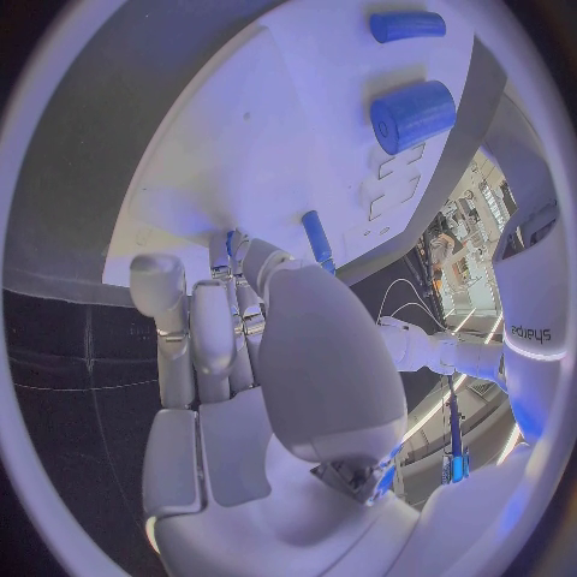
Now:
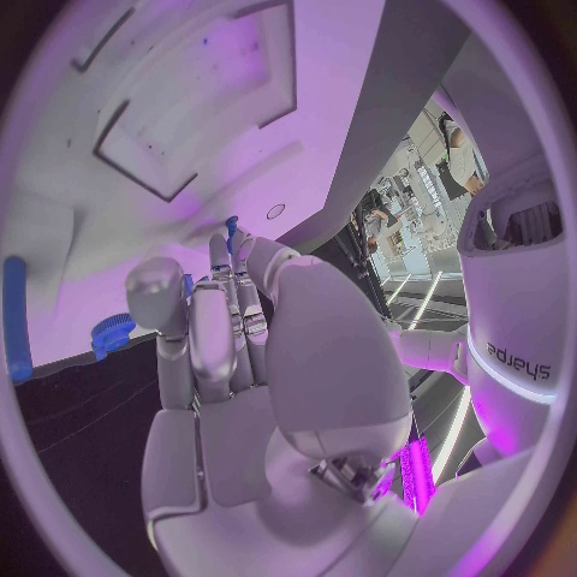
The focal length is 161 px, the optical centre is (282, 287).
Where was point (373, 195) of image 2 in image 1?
[439, 218]
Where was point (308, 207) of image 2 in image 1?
[395, 230]
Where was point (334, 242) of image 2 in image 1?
[403, 261]
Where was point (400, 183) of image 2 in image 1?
[466, 206]
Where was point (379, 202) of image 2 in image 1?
[445, 226]
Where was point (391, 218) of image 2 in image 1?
[457, 243]
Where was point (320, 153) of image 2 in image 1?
[409, 202]
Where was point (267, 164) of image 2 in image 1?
[389, 208]
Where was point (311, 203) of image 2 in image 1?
[398, 228]
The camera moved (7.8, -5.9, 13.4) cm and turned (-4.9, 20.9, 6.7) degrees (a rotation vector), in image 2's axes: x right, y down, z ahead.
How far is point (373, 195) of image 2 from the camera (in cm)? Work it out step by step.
In image 1: (439, 218)
Lens distortion: too large to triangulate
Depth: about 228.5 cm
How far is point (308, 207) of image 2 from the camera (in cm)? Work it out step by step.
In image 1: (395, 230)
Lens distortion: too large to triangulate
Depth: about 21.5 cm
